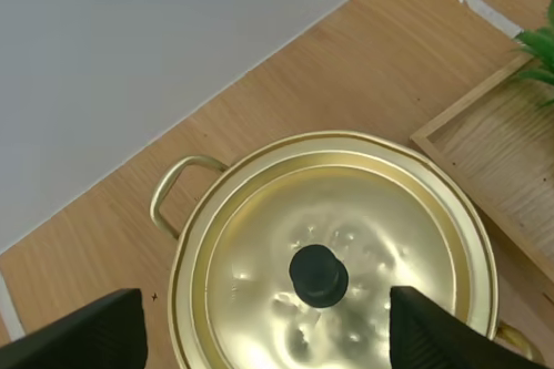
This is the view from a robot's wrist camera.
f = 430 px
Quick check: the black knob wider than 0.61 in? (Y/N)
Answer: Y.
